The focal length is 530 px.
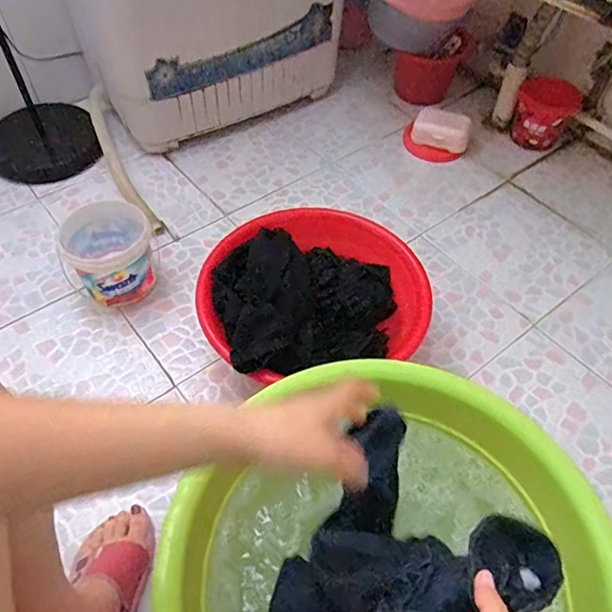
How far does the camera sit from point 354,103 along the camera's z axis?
1369mm

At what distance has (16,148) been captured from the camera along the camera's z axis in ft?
3.786

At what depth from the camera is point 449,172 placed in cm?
123.3

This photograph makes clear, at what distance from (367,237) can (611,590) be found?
0.615 meters

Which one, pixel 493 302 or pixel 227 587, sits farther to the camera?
pixel 493 302

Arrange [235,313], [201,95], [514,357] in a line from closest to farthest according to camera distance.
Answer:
[235,313]
[514,357]
[201,95]

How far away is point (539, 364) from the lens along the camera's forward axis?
3.031ft

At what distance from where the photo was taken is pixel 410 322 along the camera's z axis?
840mm

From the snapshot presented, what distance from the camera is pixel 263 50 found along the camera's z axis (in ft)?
3.819

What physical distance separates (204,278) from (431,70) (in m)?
0.860

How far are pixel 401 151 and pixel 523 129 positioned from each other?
299mm

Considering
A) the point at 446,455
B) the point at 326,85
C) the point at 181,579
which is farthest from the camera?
the point at 326,85

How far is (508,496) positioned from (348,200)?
2.343 ft

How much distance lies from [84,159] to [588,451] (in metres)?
1.180

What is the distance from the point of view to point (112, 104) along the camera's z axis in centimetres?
119.5

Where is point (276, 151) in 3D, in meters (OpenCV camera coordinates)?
(-0.069, -0.361, 1.237)

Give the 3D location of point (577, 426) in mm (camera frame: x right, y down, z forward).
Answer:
(441, 196, 858)

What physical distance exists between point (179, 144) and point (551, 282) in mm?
867

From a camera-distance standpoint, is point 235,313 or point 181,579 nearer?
point 181,579

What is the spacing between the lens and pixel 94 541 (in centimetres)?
70.9

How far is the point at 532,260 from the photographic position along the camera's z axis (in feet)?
3.507

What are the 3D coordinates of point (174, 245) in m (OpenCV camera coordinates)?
(-0.268, -0.123, 1.076)

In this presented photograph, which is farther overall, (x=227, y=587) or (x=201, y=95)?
(x=201, y=95)
